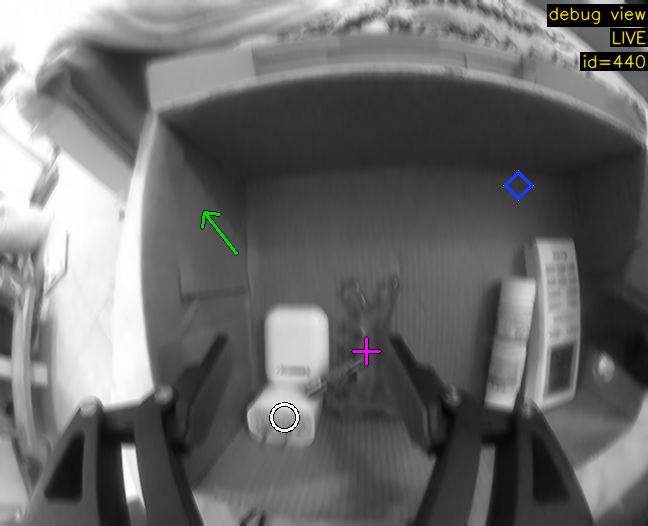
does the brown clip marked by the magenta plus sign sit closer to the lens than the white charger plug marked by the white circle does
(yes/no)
No.

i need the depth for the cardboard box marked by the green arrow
0.134 m.

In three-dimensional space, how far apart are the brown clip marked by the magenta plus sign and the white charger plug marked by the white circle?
0.068 m.

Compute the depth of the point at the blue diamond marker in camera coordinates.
0.166 m.

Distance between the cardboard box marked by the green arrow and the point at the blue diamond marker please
0.217 m.

